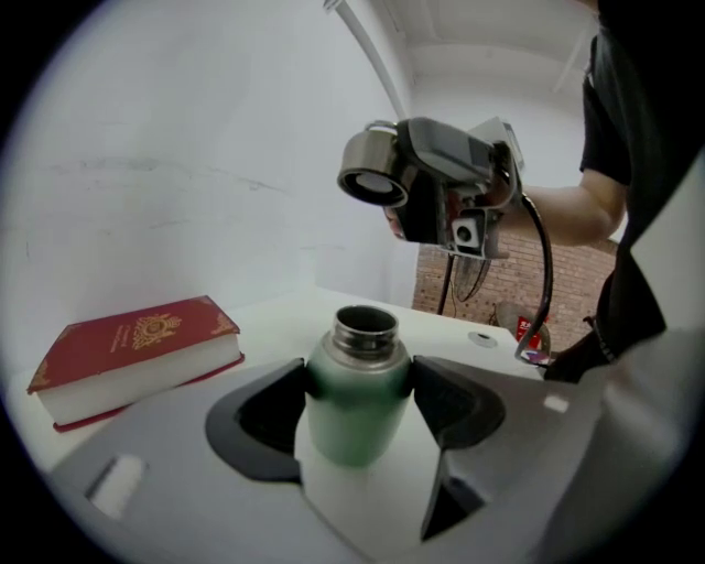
Q1. Please tell me the depth of the green bottle located at column 355, row 403 as seen from the camera.
A1. roughly 8 centimetres

Q2. Does pixel column 281, row 205 or pixel column 218, row 343 sit farther from the camera?
A2. pixel column 281, row 205

Q3. Could you work out the distance between pixel column 334, row 173 and the green bottle located at column 355, row 403?
A3. roughly 68 centimetres

Q4. Need depth of pixel column 368, row 270 from the camera.
A4. roughly 98 centimetres

Q5. From where this photo was taken, how far away is pixel column 334, row 173?
A5. roughly 56 centimetres

Q6. Not the pixel distance, the real one: how far is pixel column 414, row 139 from pixel column 368, row 270?
A6. roughly 91 centimetres

Q7. From the viewpoint of this shot, is pixel column 357, row 372 under 10 centimetres away?
A7. yes

Q8. Estimate the camera's range to pixel column 502, row 296.
A8. roughly 126 centimetres

